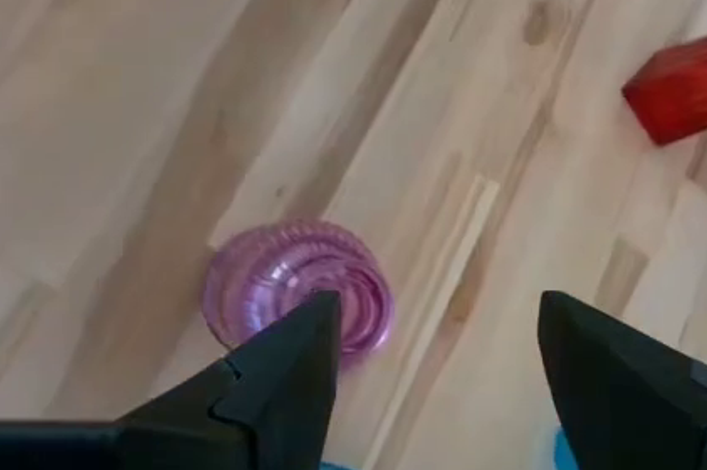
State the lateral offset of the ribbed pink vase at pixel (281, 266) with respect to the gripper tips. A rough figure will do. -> 2 inches left
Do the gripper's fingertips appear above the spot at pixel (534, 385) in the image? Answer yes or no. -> yes
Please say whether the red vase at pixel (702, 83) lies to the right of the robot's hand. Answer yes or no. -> yes
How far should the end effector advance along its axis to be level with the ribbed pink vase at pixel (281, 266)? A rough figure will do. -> 4 inches
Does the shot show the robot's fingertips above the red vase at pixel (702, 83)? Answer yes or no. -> no
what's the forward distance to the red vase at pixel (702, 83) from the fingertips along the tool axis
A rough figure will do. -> 10 inches
